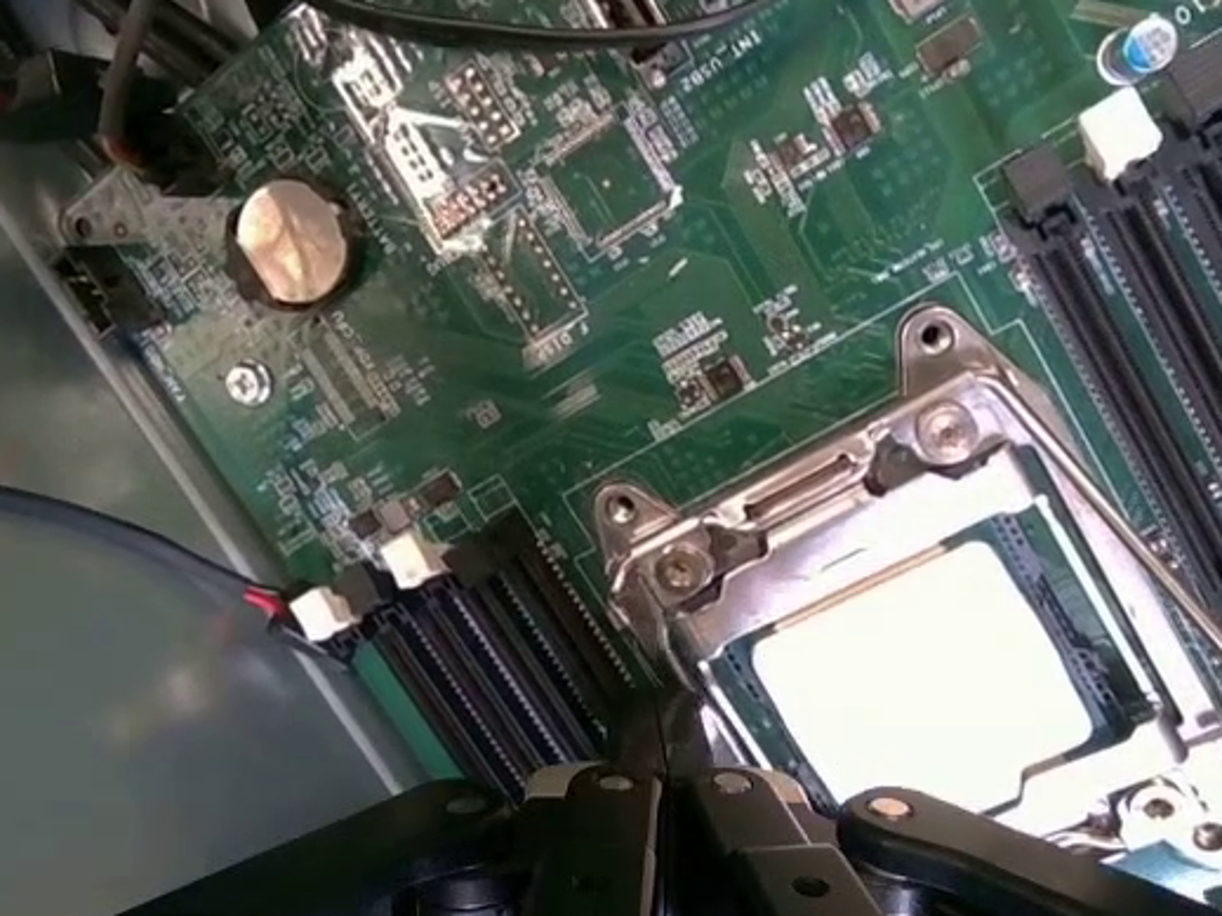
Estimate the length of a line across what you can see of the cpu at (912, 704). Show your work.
Real span ≈ 4.2 cm
Opposite edges: (809, 758), (1046, 636)
Span in pixels = √((1046 − 809)² + (758 − 636)²) = 267 px
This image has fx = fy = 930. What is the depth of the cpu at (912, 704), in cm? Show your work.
Distance from the camera = focal length × real span ÷ span in pixels = 930 × 4.2 ÷ 267 = 14.6 cm
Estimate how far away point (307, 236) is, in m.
0.152
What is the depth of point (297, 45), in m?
0.149
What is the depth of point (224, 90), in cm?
15.3
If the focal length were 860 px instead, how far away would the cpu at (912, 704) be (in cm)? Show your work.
Distance from the camera = focal length × real span ÷ span in pixels = 860 × 4.2 ÷ 267 = 13.5 cm
